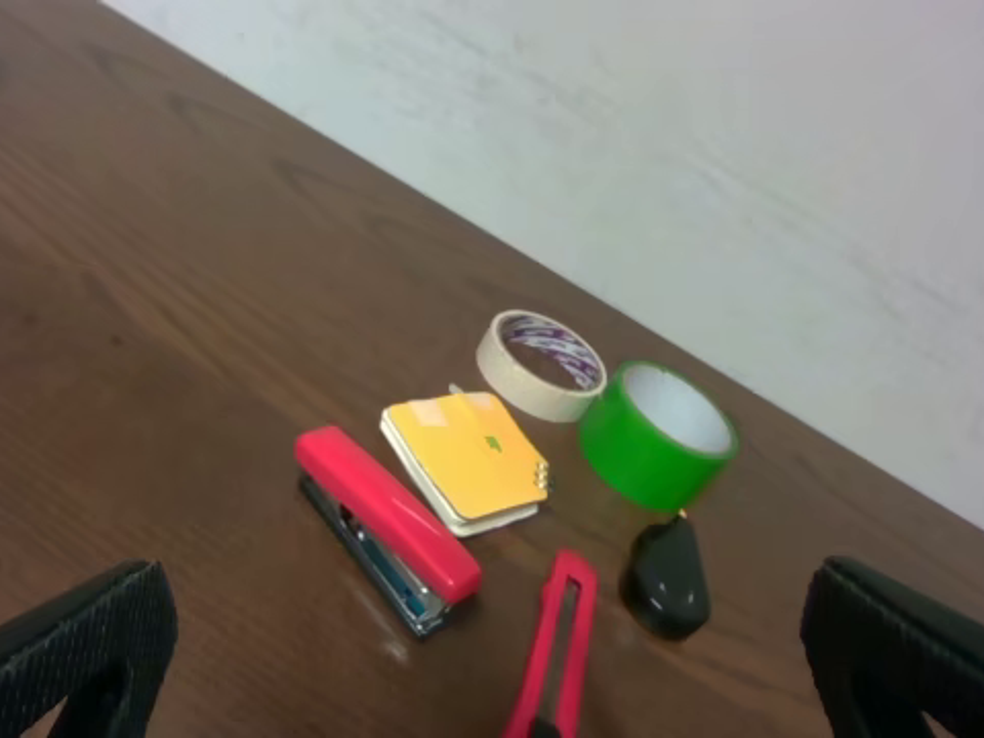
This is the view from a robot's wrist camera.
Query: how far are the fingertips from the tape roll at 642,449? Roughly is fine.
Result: about 311 mm
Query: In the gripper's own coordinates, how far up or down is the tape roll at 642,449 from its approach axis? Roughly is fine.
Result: 136 mm down
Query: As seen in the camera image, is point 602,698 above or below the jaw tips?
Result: below
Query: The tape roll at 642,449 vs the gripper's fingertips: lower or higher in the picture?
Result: higher
